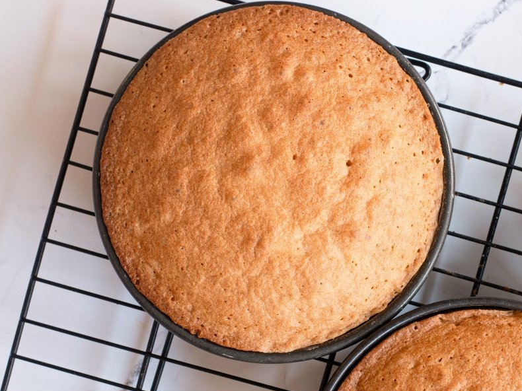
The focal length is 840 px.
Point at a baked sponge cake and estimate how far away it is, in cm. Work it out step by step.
Location: (271, 178)
Endpoints: (189, 330), (351, 26)
Size in the image = sqrt((351 - 189)^2 + (330 - 26)^2) = 344 px
Physical size: about 19.7 cm
Depth = focal length * physical size / size in the image = 840 * 19.7 / 344 = 48.1 cm
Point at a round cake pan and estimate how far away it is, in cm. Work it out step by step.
Location: (374, 318)
Endpoints: (124, 280), (450, 147)
Size in the image = sqrt((450 - 124)^2 + (280 - 147)^2) = 352 px
Physical size: about 20.7 cm
Depth = focal length * physical size / size in the image = 840 * 20.7 / 352 = 49.4 cm
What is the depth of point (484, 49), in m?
0.569
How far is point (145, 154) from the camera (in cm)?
48.3
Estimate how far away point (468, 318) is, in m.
0.497
